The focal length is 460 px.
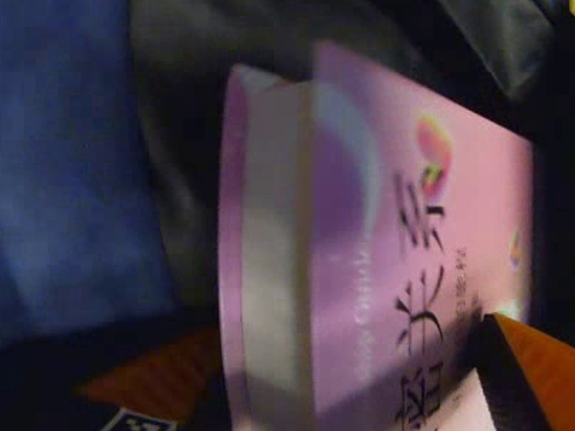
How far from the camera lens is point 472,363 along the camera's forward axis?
0.139m

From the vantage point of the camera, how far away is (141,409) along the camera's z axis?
0.085 metres

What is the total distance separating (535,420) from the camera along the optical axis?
3.09 inches

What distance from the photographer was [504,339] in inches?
4.89

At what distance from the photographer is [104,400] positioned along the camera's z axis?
0.282 feet

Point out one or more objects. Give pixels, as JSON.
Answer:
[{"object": "pink book", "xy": [401, 255]}, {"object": "blue schoolbag", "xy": [3, 158]}]

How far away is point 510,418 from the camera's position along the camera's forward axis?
99 millimetres

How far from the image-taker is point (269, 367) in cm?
8.7

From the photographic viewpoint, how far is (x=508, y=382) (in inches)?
4.20
